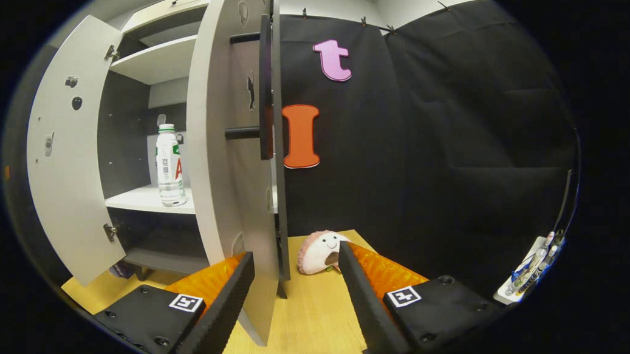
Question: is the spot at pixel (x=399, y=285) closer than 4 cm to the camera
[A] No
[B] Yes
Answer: [A]

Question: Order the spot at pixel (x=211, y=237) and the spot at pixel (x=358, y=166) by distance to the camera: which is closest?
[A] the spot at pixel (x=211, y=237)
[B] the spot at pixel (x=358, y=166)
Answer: [A]

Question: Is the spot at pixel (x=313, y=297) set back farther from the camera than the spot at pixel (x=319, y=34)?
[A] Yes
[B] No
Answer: [B]

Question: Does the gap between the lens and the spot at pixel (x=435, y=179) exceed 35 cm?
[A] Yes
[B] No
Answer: [A]

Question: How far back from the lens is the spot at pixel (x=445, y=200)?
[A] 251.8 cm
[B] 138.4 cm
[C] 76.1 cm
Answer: [C]

